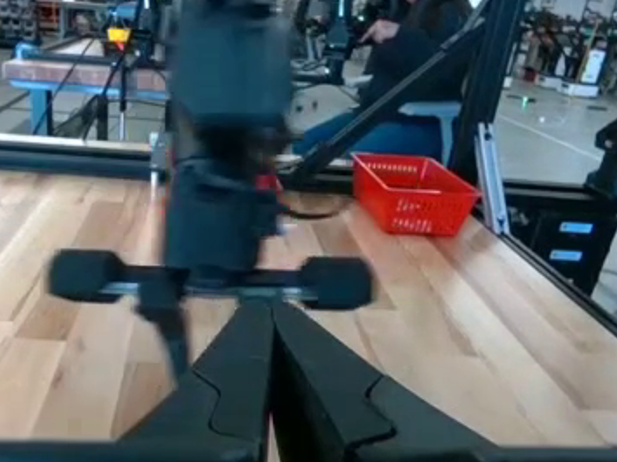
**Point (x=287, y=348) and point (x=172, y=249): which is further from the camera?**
point (x=172, y=249)

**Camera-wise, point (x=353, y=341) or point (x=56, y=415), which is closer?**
point (x=56, y=415)

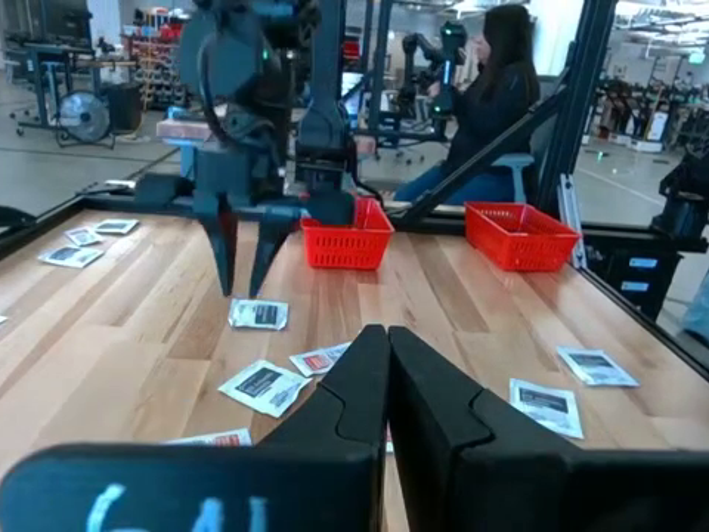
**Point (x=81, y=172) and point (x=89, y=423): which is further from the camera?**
point (x=81, y=172)

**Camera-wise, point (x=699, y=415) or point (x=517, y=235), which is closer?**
point (x=699, y=415)

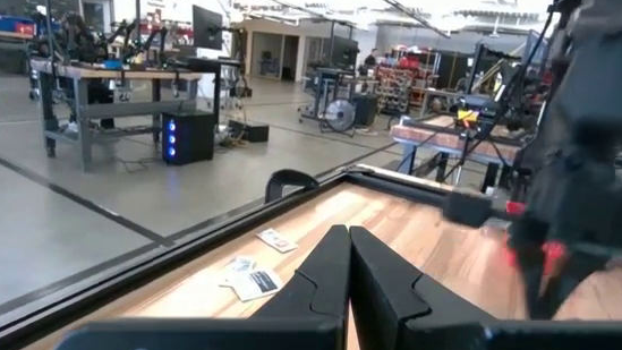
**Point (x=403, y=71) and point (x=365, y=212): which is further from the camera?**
point (x=403, y=71)

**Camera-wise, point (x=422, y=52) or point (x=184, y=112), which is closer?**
point (x=184, y=112)

